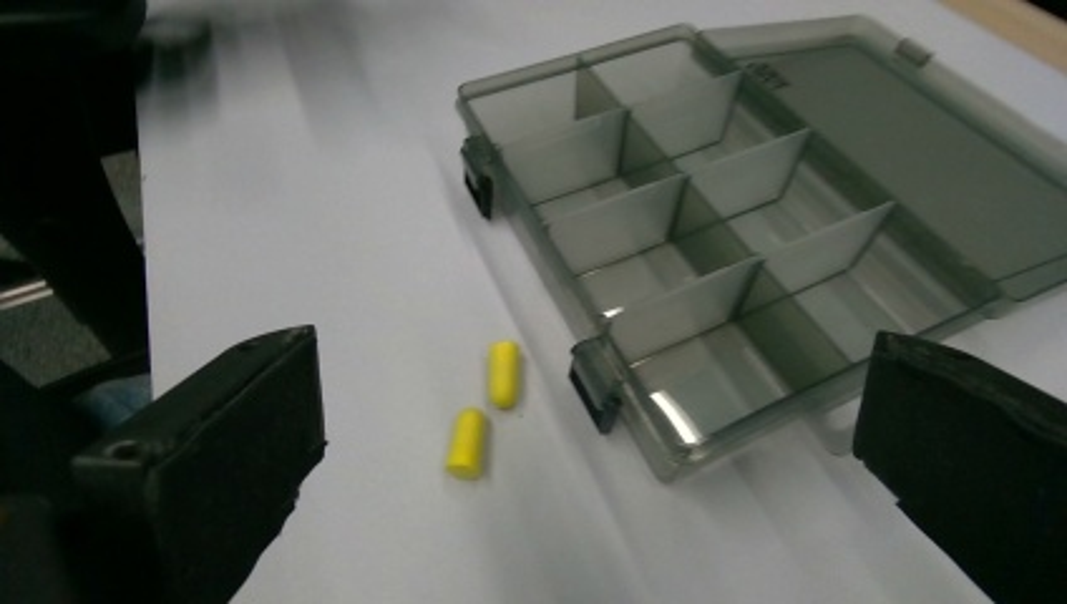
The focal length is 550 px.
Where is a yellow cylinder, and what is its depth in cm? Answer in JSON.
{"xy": [469, 431], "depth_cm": 19.6}
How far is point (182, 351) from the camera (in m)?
0.232
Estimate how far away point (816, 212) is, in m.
0.259
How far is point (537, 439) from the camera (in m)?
0.204
